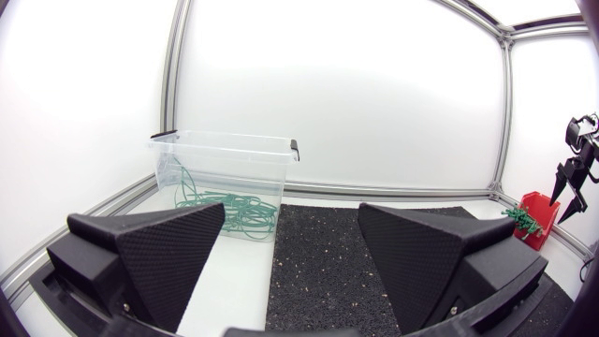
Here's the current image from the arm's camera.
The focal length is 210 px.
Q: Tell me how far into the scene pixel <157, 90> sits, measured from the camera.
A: 52.3 cm.
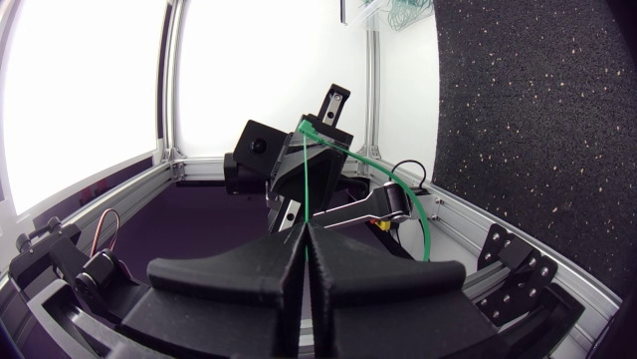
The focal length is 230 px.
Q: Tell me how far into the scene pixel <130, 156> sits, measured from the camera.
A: 51.8 cm.
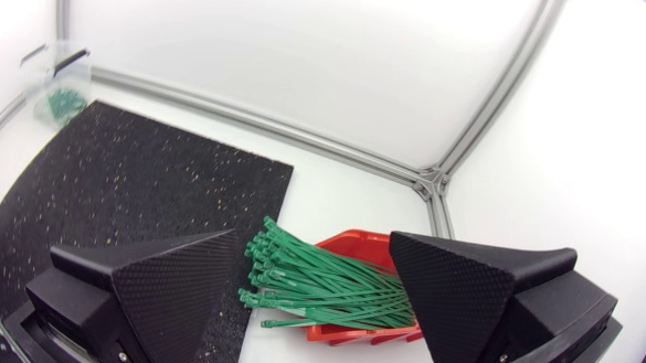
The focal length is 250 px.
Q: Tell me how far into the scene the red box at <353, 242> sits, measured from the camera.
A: 34.1 cm.
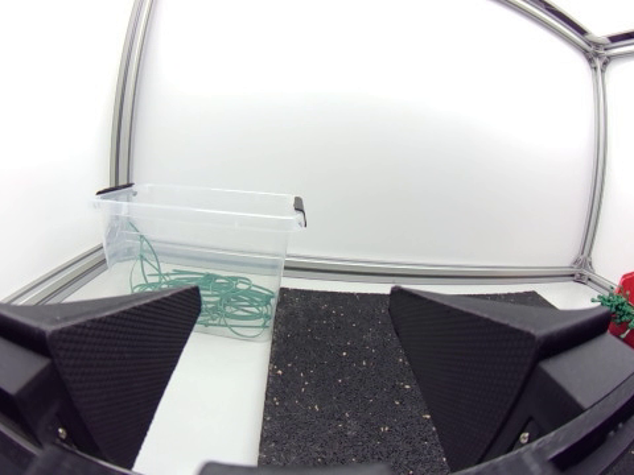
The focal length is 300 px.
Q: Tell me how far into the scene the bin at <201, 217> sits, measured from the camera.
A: 30.9 cm.
